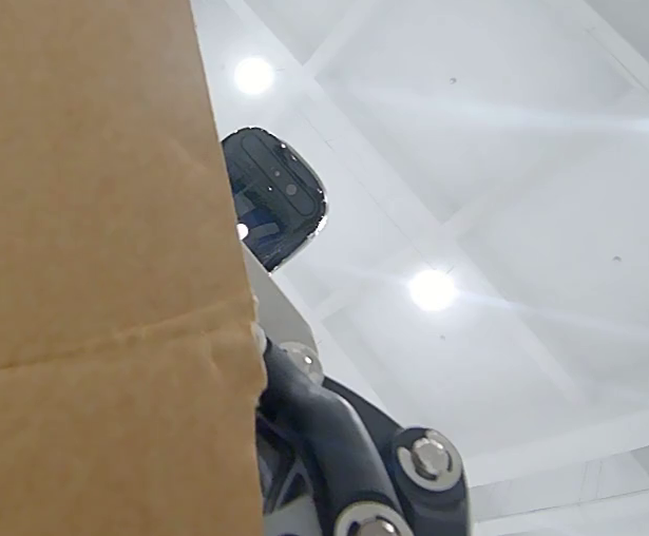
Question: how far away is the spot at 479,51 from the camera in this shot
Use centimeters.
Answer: 455.1 centimeters, roughly.

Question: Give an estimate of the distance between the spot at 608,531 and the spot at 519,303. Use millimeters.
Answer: My estimate is 2400 millimeters.

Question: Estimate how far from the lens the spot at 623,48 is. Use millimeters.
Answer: About 4254 millimeters from the camera.

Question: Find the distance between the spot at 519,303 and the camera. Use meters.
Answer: I'd say 5.269 meters.

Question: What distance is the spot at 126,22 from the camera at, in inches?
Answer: Approximately 2.4 inches.

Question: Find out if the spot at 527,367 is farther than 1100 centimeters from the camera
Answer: nope

